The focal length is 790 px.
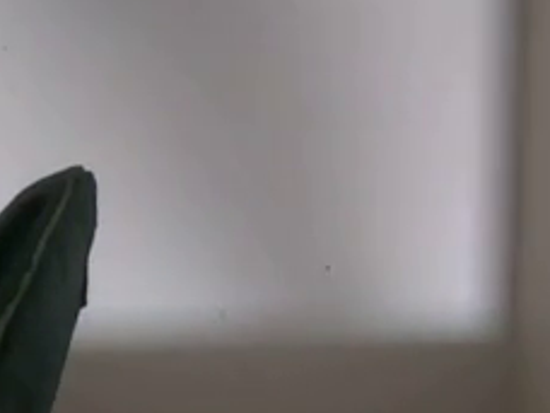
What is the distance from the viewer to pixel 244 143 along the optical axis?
43.5 centimetres

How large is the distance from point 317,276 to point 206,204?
7.3 cm

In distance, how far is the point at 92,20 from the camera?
1.409ft

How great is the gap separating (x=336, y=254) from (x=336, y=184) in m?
0.039

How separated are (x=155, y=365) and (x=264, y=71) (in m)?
0.173

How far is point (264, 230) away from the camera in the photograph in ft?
1.441

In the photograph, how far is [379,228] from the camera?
0.440 meters

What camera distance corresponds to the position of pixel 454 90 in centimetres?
43.4

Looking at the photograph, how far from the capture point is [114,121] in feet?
1.425

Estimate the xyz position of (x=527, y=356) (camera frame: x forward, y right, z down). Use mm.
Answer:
(426, 140, 83)

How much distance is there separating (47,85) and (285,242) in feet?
0.501

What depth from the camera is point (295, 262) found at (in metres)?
0.442

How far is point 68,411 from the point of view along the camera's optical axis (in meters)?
0.452

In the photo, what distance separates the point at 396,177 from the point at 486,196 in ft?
0.171

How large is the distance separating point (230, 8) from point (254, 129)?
0.066 metres

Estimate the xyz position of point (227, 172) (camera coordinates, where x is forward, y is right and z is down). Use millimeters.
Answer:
(437, -25, -18)

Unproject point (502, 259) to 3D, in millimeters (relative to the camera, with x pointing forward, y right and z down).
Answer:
(443, 130, 30)

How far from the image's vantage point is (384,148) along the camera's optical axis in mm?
437
